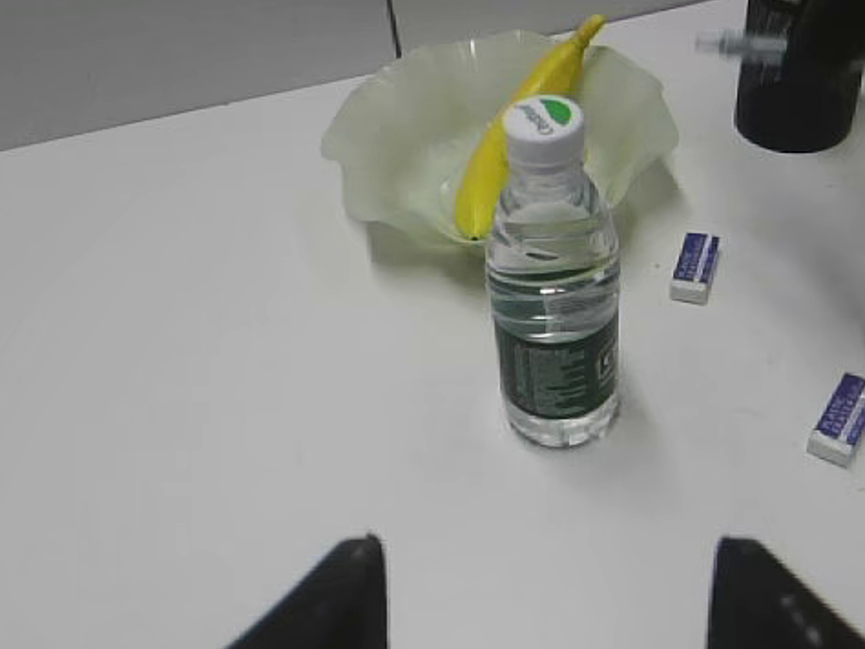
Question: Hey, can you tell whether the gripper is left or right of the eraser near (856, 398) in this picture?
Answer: left

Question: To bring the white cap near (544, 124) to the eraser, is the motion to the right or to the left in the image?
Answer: right

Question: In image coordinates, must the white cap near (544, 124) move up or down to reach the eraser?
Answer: down

